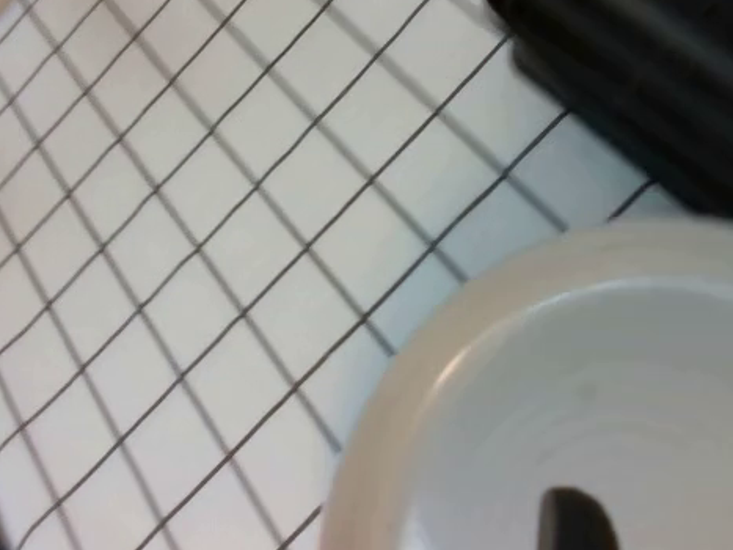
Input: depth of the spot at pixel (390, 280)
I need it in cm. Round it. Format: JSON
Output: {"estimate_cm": 41}
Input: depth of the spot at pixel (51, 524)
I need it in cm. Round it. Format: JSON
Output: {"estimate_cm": 47}
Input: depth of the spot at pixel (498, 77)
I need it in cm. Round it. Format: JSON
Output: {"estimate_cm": 42}
